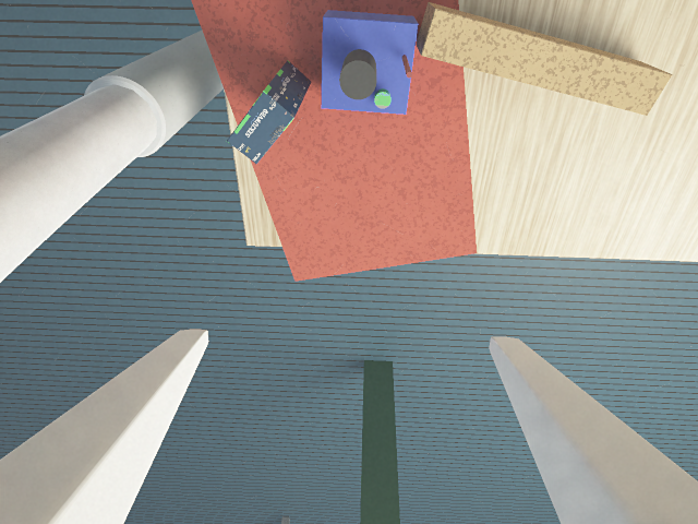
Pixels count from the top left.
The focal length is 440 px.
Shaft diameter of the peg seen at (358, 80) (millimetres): 32
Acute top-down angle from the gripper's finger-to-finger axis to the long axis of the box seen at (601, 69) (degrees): 12
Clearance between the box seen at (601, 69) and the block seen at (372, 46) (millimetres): 6
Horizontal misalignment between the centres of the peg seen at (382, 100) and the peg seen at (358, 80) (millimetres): 35
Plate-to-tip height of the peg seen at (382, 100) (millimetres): 12
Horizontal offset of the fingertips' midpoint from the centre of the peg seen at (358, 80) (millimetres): 6
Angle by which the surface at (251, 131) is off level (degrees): 0
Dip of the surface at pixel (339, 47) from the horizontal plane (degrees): 0
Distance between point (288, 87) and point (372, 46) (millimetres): 85
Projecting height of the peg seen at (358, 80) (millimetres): 50
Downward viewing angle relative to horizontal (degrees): 55
